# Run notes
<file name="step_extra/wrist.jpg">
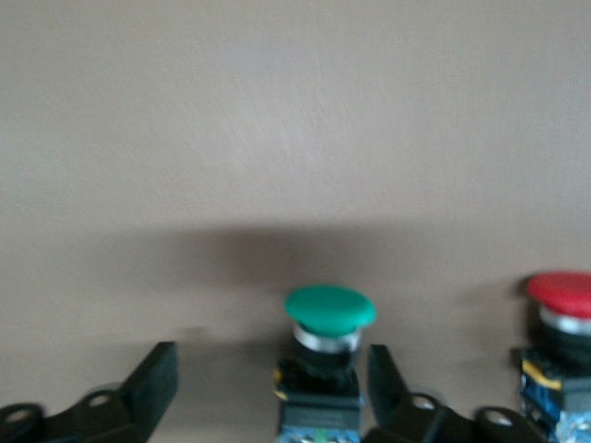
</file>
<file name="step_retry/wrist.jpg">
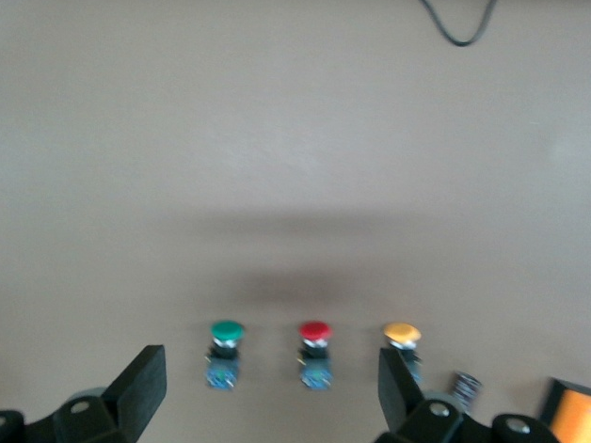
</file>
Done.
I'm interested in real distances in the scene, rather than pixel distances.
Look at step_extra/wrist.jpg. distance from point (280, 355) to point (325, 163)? 9.5 cm.
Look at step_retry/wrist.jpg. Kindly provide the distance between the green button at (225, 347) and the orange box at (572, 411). 43.8 cm.
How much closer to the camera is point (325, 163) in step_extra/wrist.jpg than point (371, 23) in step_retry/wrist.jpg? 26.1 cm.
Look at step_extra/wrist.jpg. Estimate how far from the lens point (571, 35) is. 16.3 cm.
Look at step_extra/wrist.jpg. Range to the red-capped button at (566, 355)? 15.5 cm.
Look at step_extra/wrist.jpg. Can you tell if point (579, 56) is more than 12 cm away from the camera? Yes.
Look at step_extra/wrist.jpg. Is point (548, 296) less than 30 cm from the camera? Yes.
